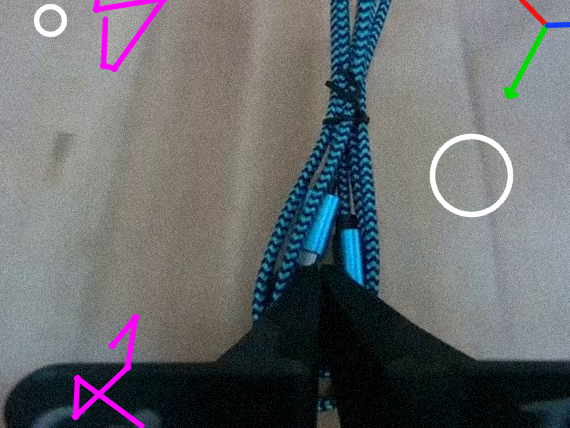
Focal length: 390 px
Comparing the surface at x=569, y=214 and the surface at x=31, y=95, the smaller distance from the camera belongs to the surface at x=31, y=95.
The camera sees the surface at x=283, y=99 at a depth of 11.0 cm.
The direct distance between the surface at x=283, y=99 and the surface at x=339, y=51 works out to 2.3 cm.
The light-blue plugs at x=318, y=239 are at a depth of 9.8 cm.
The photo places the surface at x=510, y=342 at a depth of 10.3 cm.
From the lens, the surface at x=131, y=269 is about 8.8 cm away.
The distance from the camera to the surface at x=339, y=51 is 11.4 cm.
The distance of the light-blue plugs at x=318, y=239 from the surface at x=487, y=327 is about 5.2 cm.
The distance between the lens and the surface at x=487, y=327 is 10.3 cm.
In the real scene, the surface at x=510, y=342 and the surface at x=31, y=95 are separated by 14.0 cm, point to point.
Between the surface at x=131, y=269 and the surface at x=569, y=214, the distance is 13.0 cm.
